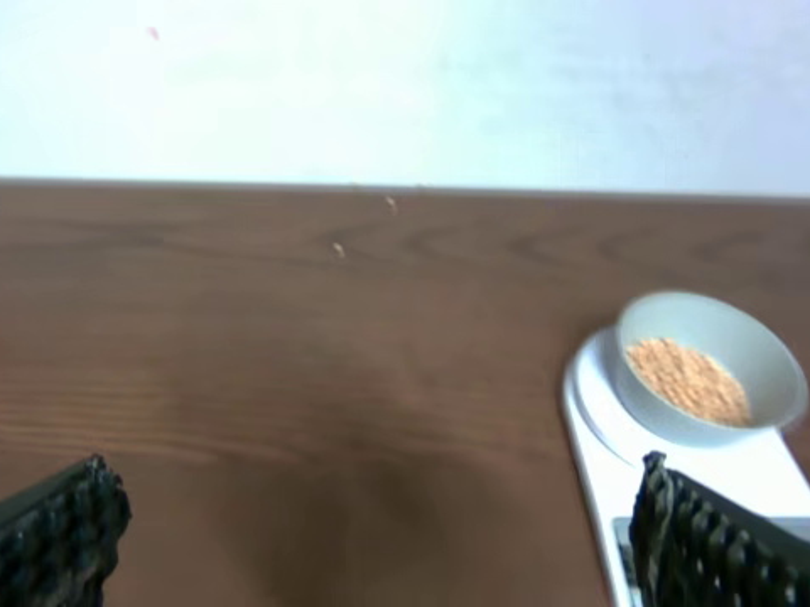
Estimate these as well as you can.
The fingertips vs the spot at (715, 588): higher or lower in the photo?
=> Higher.
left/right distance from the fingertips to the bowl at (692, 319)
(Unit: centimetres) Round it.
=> Right: 23 cm.
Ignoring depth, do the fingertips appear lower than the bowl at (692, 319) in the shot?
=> Yes.
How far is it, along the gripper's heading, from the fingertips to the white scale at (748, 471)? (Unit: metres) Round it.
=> 0.21 m.
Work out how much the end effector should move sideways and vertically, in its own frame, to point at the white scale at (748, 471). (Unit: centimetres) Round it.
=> Right: 25 cm / down: 20 cm.
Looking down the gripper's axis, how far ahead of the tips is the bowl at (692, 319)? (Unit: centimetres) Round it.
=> 29 cm.
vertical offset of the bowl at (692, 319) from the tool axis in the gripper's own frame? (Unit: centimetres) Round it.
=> Down: 12 cm.
